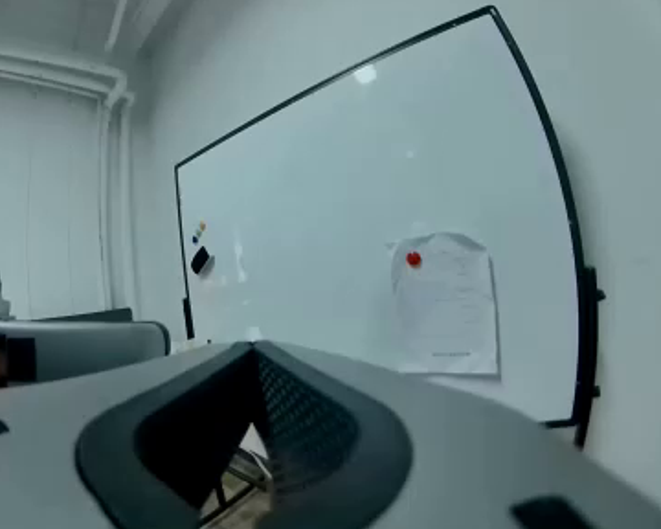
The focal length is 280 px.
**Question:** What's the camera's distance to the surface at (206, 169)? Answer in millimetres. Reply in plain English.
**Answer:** The camera sees the surface at (206, 169) at a depth of 839mm.

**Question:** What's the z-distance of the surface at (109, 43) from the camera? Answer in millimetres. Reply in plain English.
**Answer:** Along the camera's viewing axis, the surface at (109, 43) is 1096mm out.

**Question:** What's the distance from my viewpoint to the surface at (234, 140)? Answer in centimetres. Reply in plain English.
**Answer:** Relative to the camera, the surface at (234, 140) sits at a depth of 76.7cm.

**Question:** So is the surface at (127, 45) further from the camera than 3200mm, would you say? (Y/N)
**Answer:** N.

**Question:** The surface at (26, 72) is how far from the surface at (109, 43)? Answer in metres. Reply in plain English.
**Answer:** The Euclidean distance from the surface at (109, 43) to the surface at (26, 72) measures 0.632m.

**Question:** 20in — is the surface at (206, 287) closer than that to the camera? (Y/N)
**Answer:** N.

